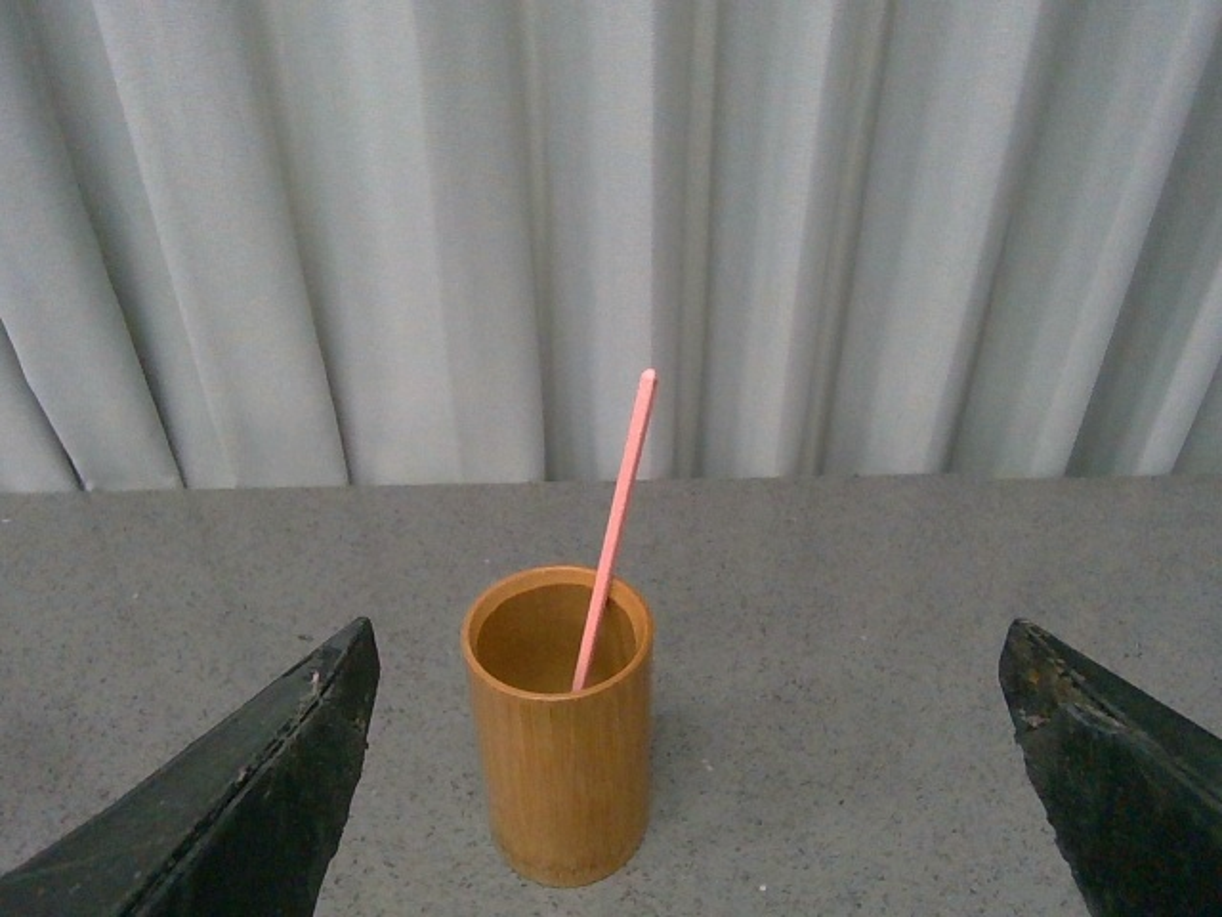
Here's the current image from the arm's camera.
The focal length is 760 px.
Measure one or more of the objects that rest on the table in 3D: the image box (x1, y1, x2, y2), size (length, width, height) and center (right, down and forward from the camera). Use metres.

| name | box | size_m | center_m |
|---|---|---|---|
| brown cup | [462, 565, 653, 886] | [0.079, 0.077, 0.126] | [-0.022, 0.126, 0.351] |

